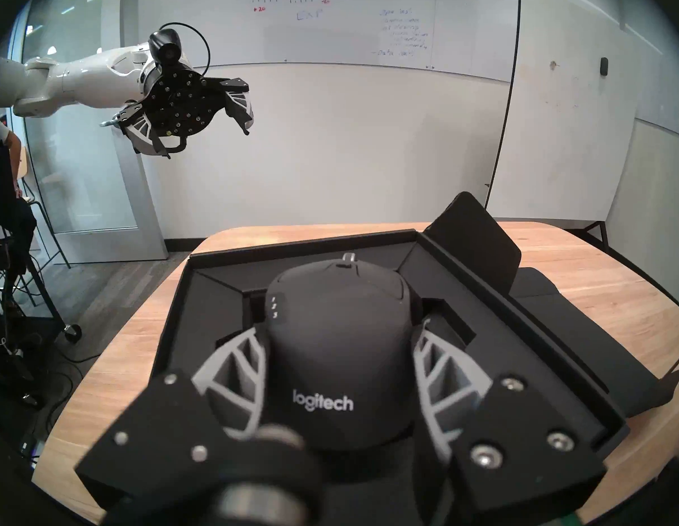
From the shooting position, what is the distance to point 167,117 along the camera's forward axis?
0.915 feet

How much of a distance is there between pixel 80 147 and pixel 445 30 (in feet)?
8.004

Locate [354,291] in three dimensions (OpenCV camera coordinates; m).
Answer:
(0.006, 0.011, 0.108)

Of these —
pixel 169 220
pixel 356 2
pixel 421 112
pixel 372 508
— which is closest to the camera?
pixel 372 508

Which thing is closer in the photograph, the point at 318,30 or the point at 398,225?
the point at 398,225

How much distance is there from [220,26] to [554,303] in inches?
76.81

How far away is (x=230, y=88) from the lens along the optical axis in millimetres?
275

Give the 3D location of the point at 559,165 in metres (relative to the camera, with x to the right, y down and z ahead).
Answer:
(1.476, -0.650, 1.601)

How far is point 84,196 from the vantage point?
64.24 inches

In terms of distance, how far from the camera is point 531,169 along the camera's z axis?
1614mm

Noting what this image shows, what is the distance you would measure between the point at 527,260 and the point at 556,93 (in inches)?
63.47

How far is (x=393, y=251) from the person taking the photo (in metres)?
0.248

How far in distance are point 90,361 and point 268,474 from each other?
5.330ft

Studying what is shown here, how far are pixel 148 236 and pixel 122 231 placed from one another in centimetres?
19.3

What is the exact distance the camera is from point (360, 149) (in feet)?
5.721

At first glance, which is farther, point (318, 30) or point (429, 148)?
point (429, 148)

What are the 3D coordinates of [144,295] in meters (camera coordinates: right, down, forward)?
(-1.176, 0.201, 1.542)

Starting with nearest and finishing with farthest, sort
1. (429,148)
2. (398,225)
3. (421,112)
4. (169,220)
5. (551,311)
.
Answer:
(551,311)
(398,225)
(421,112)
(429,148)
(169,220)

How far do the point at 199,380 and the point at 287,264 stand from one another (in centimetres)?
15.6

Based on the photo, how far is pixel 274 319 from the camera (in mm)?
101

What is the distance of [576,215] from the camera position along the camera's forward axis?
181.1 centimetres

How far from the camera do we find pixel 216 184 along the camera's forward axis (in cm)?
178.2

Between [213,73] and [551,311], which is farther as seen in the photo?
[213,73]
